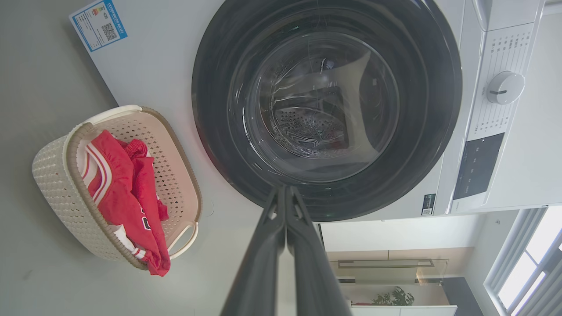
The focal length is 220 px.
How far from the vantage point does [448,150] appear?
0.38 m

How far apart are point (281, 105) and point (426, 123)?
26.1 centimetres

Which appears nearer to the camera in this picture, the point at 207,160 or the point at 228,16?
the point at 228,16

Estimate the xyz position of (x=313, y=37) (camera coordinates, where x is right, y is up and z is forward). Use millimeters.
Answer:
(54, 192, 355)

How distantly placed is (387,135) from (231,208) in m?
0.40

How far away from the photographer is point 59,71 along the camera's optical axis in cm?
37.1

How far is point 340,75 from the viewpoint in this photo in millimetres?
387

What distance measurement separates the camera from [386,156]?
41.2 centimetres

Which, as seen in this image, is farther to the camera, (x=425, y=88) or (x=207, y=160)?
(x=207, y=160)

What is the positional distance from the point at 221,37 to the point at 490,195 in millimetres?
583

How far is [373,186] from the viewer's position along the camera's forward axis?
1.393ft

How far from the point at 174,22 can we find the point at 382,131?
0.41 meters

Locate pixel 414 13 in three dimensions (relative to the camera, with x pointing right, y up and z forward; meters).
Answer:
(0.187, 0.196, 0.293)

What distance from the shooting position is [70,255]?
34.7 centimetres

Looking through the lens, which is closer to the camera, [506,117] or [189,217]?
[506,117]

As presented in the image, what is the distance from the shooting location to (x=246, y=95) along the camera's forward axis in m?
0.41

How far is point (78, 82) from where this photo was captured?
15.86 inches

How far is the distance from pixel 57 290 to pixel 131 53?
0.42 metres

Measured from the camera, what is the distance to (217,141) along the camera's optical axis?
41.9cm

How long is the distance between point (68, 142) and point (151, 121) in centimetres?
17.0

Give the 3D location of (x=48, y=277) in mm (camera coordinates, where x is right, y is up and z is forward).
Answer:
(-364, -195, 311)
